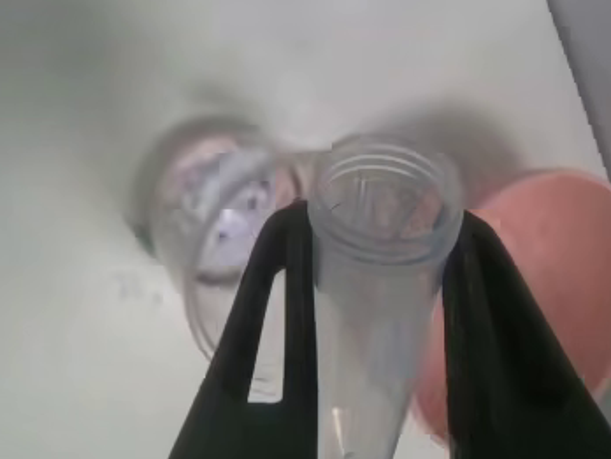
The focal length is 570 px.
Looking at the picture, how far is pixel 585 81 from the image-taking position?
33.2 cm

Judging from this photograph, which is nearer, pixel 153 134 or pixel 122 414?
pixel 153 134

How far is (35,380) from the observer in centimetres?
25.5

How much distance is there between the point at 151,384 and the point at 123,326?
0.03 metres

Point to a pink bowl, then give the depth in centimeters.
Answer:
(560, 280), 31.9 centimeters

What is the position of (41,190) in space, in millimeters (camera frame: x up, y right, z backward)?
(16, -108, -237)

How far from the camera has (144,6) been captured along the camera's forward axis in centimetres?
23.6

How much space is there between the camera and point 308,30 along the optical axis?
26.5 centimetres

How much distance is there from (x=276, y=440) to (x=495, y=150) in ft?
0.93

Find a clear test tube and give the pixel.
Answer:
[376, 317]

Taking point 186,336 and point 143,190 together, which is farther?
point 186,336

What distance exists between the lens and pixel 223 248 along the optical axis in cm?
27.1

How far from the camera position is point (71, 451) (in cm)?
27.0

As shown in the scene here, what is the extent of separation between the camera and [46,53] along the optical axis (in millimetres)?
226

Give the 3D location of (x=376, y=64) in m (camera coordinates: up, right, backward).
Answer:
(0.081, 0.035, -0.282)

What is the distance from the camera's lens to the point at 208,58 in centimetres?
25.0

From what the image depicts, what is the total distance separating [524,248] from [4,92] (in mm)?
263

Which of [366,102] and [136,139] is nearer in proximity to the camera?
[136,139]

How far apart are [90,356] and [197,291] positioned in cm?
5.6

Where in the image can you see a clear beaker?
(209, 227)
